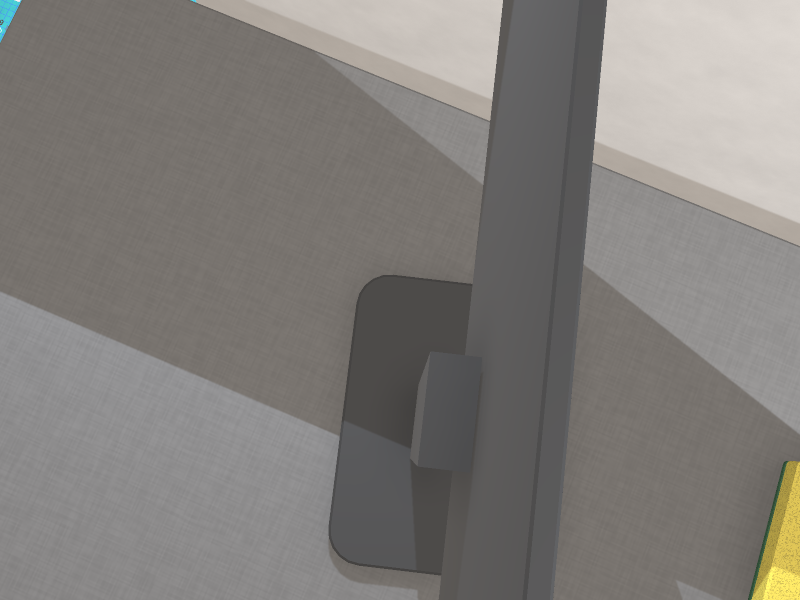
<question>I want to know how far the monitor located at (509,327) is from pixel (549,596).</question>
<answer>roughly 13.3 cm</answer>
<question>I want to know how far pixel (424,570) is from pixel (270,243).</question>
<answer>roughly 27.6 cm</answer>
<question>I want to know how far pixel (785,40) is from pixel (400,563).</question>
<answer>roughly 49.1 cm</answer>
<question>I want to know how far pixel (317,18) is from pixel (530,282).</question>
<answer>roughly 82.4 cm</answer>
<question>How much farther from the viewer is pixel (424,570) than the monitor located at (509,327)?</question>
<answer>roughly 34.4 cm</answer>
